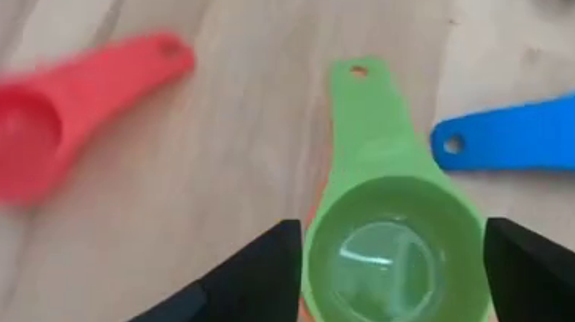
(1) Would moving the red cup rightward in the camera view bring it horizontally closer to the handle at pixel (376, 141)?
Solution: yes
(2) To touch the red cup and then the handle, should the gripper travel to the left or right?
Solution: right
